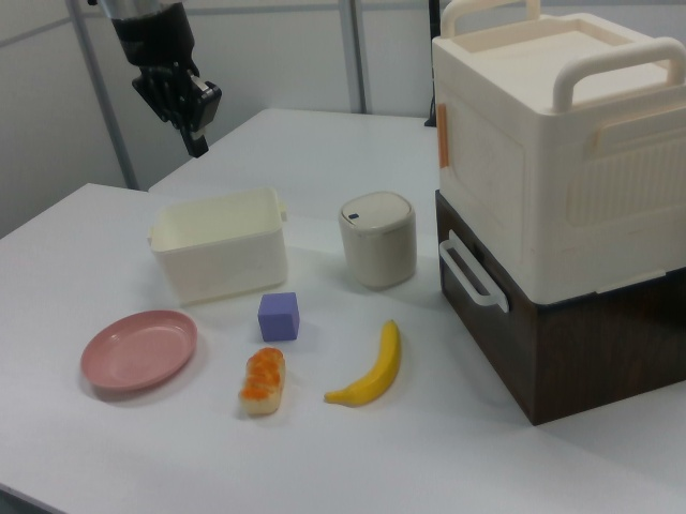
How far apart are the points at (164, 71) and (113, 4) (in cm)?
9.0
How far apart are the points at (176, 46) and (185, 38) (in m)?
0.016
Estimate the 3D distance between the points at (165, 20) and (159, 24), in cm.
0.8
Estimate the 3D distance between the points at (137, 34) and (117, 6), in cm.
3.2
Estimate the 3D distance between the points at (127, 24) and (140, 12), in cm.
3.5
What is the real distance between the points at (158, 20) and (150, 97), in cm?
12.2
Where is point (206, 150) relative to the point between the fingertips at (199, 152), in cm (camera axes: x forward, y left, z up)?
-1.1, -1.0, 0.1
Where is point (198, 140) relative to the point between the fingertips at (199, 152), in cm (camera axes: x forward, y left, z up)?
-2.6, -0.4, 1.0
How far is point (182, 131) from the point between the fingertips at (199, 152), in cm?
3.7
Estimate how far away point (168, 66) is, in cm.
69.6
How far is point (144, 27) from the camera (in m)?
0.651
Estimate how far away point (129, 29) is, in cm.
65.4
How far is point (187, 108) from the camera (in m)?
0.733
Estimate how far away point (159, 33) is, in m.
0.659
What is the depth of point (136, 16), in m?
0.652
